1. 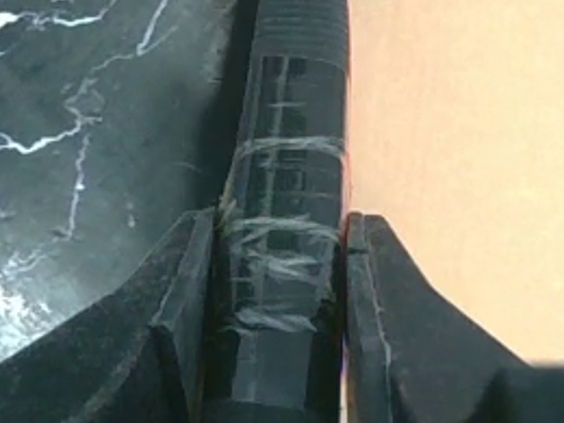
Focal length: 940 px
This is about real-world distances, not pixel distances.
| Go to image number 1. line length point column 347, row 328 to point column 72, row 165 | 8.9 inches. |
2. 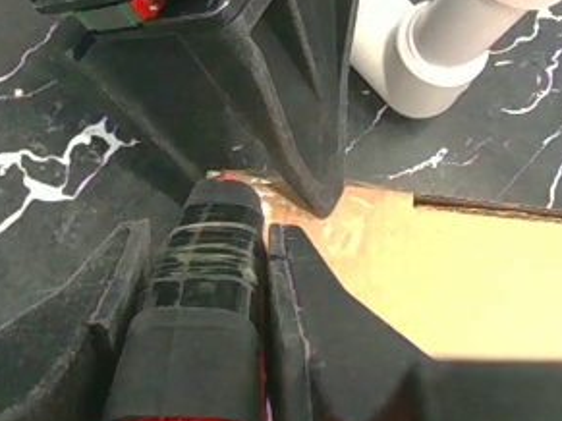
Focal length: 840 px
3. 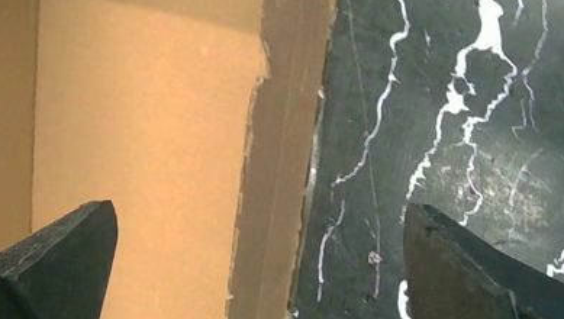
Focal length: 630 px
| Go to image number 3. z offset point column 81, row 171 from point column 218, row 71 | 2.1 inches. |
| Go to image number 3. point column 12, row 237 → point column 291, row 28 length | 9.2 inches. |
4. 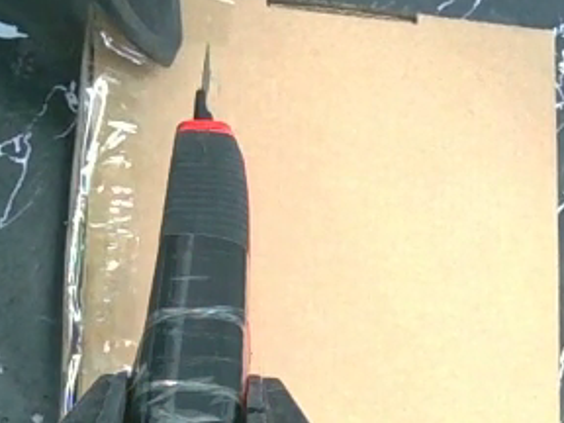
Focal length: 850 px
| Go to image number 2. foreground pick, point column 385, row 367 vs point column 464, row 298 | Point column 385, row 367. |
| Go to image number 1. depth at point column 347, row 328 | 4.7 inches. |
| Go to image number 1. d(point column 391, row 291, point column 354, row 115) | 6.7 inches. |
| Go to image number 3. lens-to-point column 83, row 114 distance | 14.0 inches. |
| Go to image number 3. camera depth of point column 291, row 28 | 9.5 inches. |
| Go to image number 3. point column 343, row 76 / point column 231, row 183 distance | 3.2 inches. |
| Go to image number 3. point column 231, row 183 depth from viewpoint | 12.6 inches. |
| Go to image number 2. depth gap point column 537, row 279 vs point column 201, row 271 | 5.6 inches. |
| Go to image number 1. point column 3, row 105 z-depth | 12.7 inches. |
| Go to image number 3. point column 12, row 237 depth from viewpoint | 14.9 inches. |
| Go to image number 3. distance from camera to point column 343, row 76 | 11.1 inches. |
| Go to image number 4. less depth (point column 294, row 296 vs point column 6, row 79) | Point column 294, row 296. |
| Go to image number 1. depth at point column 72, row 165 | 12.9 inches. |
